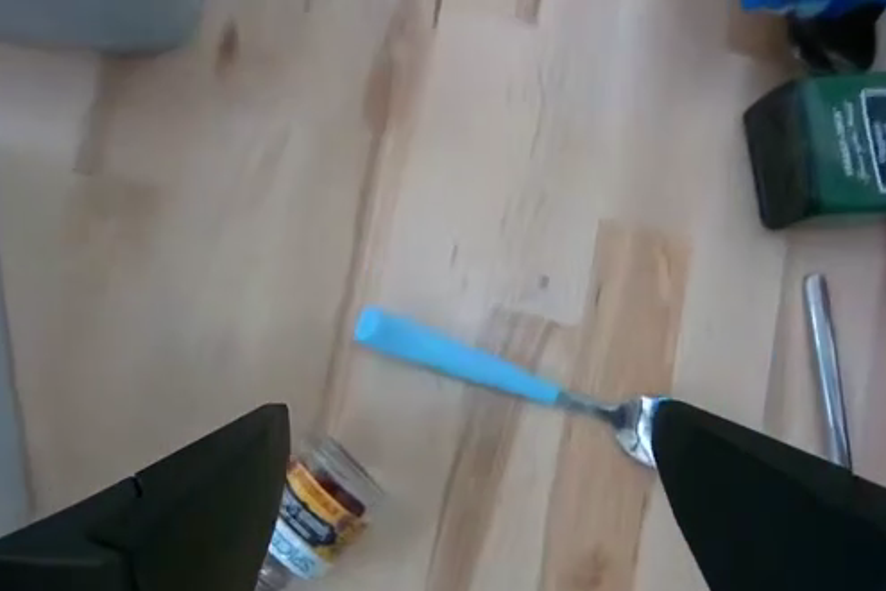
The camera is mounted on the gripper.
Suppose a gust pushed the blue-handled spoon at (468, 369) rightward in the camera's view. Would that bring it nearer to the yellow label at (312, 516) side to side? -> No
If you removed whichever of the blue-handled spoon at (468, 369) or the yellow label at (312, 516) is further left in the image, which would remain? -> The blue-handled spoon
